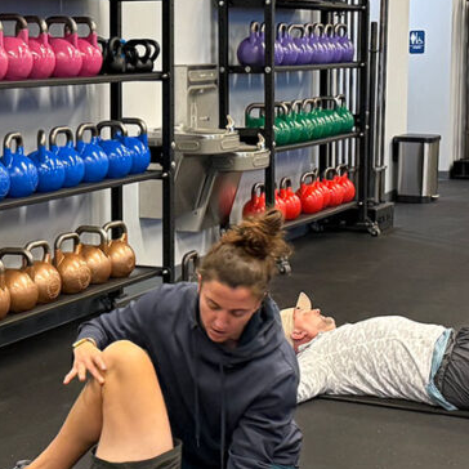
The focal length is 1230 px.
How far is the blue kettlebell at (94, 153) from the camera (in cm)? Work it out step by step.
Edges: (85, 124), (99, 182)
True span: about 28.0 cm
Apparent span = sqrt((99 - 85)^2 + (182 - 124)^2) = 60 px
Distance = focal length * true span / apparent span = 1230 * 28.0 / 60 = 574.0 cm
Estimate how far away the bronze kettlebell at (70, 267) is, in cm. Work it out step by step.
Edges: (62, 235), (81, 292)
True span: about 28.3 cm
Apparent span = sqrt((81 - 62)^2 + (292 - 235)^2) = 60 px
Distance = focal length * true span / apparent span = 1230 * 28.3 / 60 = 580.1 cm
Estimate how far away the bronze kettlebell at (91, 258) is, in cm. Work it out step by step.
Edges: (85, 225), (103, 283)
True span: about 29.4 cm
Apparent span = sqrt((103 - 85)^2 + (283 - 225)^2) = 61 px
Distance = focal length * true span / apparent span = 1230 * 29.4 / 61 = 592.8 cm
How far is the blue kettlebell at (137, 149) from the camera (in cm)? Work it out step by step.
Edges: (132, 118), (143, 173)
True span: about 28.1 cm
Apparent span = sqrt((143 - 132)^2 + (173 - 118)^2) = 56 px
Distance = focal length * true span / apparent span = 1230 * 28.1 / 56 = 617.2 cm
